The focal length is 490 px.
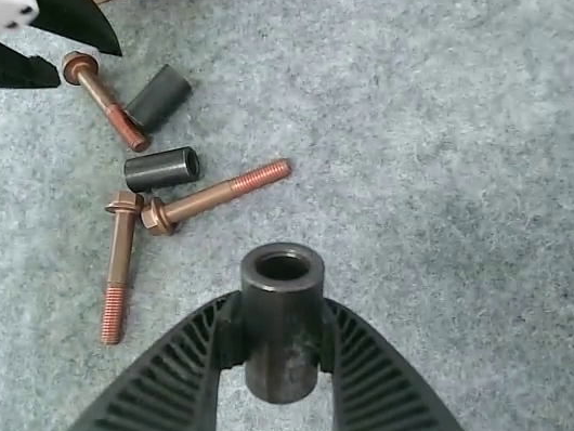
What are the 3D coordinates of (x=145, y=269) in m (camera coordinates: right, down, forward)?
(-0.071, 0.027, 0.249)

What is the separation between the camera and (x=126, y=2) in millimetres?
312

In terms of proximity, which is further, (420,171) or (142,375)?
(420,171)

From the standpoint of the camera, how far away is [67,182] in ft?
0.92

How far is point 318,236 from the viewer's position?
9.03 inches

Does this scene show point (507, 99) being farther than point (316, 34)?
No

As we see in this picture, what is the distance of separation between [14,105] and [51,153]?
4.9 centimetres

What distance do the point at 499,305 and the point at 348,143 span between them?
4.02 inches

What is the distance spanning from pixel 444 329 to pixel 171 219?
137mm

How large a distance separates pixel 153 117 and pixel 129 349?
119 millimetres

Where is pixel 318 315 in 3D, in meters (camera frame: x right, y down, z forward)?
(0.007, 0.024, 0.114)

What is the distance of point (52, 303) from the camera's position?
0.844ft

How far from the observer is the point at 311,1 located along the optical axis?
0.27 m

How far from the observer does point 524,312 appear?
0.20 meters

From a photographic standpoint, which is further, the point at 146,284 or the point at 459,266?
the point at 146,284

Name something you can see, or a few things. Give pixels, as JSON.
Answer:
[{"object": "black sleeve", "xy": [281, 277]}]

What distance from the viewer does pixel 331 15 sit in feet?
0.87

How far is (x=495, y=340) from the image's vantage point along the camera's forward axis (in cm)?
19.5
